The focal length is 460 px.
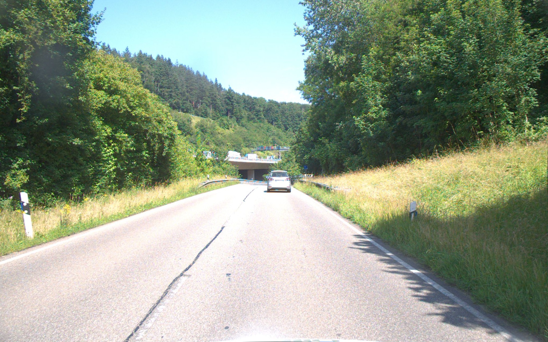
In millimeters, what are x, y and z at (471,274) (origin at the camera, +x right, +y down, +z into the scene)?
(2606, 1364, 6209)

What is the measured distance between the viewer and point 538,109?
26663mm

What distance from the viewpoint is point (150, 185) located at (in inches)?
1035

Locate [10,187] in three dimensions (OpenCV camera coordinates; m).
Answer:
(-7.81, 0.54, 13.43)

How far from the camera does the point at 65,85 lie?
13.4 m

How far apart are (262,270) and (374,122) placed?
32083mm

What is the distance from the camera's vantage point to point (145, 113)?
2156cm

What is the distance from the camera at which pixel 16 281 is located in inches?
249

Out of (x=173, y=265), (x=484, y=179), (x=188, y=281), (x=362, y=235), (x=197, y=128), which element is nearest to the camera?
(x=188, y=281)

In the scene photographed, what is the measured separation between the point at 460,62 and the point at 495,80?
2.08 metres

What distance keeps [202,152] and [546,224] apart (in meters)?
56.2

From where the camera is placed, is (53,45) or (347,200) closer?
(53,45)

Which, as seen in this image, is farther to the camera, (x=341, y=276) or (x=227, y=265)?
(x=227, y=265)

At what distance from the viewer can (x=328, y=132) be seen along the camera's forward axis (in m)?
60.9

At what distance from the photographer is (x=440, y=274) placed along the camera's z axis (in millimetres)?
6861

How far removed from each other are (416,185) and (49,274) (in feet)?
45.8

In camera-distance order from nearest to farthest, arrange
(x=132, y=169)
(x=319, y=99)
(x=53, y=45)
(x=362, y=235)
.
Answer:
1. (x=362, y=235)
2. (x=53, y=45)
3. (x=132, y=169)
4. (x=319, y=99)

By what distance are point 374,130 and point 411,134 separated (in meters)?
2.90

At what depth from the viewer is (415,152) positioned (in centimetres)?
3346

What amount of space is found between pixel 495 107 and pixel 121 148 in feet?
64.5

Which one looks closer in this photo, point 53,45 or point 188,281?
point 188,281

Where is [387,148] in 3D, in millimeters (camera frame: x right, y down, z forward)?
(8172, -1383, 34698)

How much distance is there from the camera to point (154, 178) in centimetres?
2733
